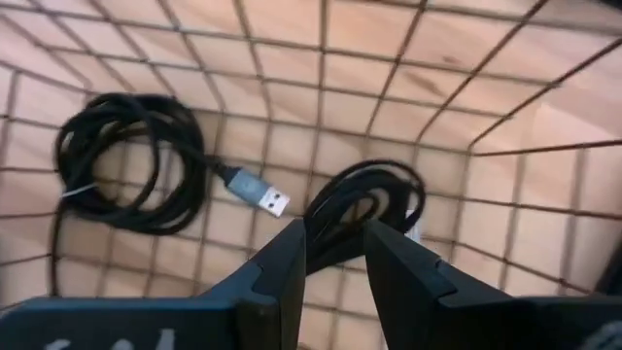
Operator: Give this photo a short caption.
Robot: Gripper above cables in a wire basket
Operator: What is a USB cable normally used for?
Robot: Charging devices or transferring data
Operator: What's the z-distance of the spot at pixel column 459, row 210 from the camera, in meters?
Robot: ~0.189 m
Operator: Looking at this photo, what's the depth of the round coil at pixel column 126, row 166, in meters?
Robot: ~0.197 m
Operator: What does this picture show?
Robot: A black gripper reaches over a wire grid basket that holds coiled black cables, one of them with a USB plug.
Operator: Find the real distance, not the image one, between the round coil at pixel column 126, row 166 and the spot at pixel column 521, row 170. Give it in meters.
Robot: ~0.241 m
